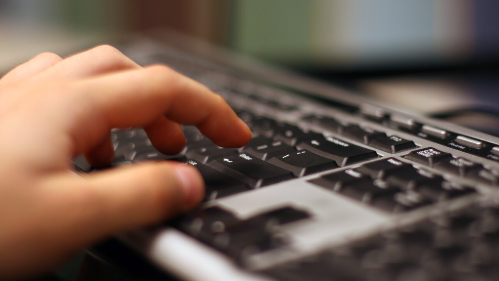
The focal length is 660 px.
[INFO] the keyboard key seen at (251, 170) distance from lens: 27.5 cm
